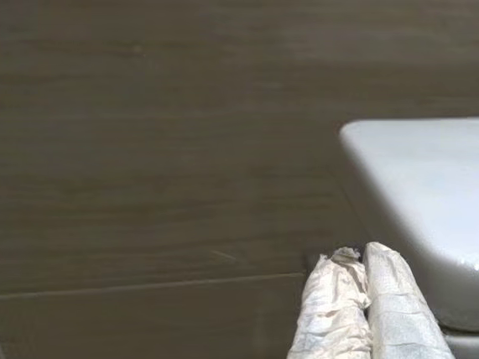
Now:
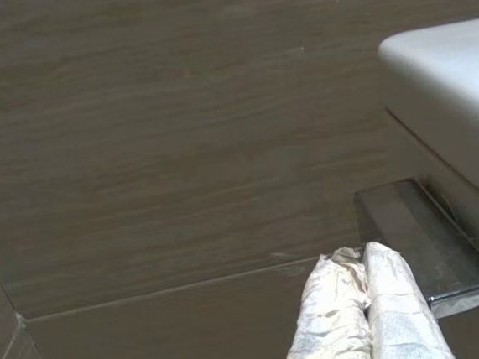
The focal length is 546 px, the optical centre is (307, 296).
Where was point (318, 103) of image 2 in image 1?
[283, 149]
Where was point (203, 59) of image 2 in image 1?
[189, 96]
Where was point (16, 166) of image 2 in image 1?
[0, 159]
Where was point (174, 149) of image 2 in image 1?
[150, 167]
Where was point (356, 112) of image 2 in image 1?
[314, 161]
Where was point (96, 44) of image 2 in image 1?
[95, 67]
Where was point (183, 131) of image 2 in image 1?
[161, 153]
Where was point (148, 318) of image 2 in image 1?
[100, 309]
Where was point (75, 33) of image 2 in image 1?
[78, 55]
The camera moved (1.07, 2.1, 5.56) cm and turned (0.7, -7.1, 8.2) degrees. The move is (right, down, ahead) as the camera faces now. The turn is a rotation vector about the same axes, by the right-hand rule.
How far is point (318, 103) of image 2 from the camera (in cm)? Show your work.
In image 1: (283, 149)
Lens distortion: small
With the camera's turn undone = (283, 149) rotated by (-0.7, 7.1, -8.2) degrees = (330, 156)
Shift in y = 156 - 103 = 53 px
Pixels from centre = 156 - 296 = -140 px
Depth = (focal length × move down - pixels from centre × move ahead) / shift = (546 × 2.1 - (-140) × 5.56) / 53 = (1146.6 - (-778.4)) / 53 = 1925 / 53 = 36.3 cm
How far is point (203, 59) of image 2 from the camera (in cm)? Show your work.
In image 1: (189, 96)
Lens distortion: small
With the camera's turn undone = (189, 96) rotated by (-0.7, 7.1, -8.2) degrees = (233, 121)
Shift in y = 121 - 59 = 62 px
Pixels from centre = 121 - 296 = -175 px
Depth = (focal length × move down - pixels from centre × move ahead) / shift = (546 × 2.1 - (-175) × 5.56) / 62 = (1146.6 - (-973)) / 62 = 2119.6 / 62 = 34.2 cm
